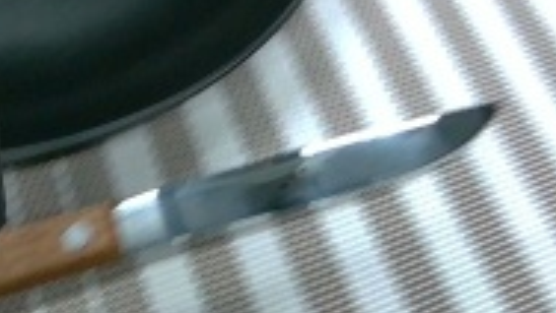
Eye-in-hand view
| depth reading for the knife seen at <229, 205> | 16 cm |
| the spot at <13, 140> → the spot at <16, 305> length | 4 cm |
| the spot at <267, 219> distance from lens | 16 cm |
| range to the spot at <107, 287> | 15 cm |
